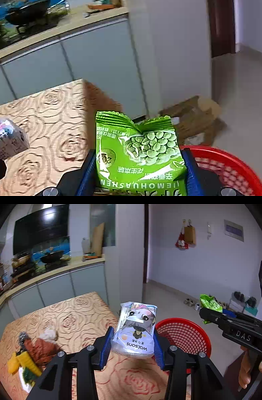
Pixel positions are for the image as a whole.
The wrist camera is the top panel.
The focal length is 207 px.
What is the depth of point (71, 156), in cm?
31.9
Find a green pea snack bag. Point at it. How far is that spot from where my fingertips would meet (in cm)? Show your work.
Where the fingertips would meet: at (141, 160), depth ≈ 12.9 cm
Green pea snack bag: at (142, 155), depth ≈ 10.4 cm
Ahead = object depth − fingertip depth = 10.4 − 12.9 = -2.5 cm
Right of the fingertips ≈ 0.0 cm
Down from the fingertips ≈ -1.0 cm
Straight-line distance = √(ahead² + right² + down²) = √((-2.5)² + 0.0² + (-1.0)²) = 2.7 cm
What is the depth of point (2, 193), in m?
0.26
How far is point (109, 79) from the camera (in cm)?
118.4
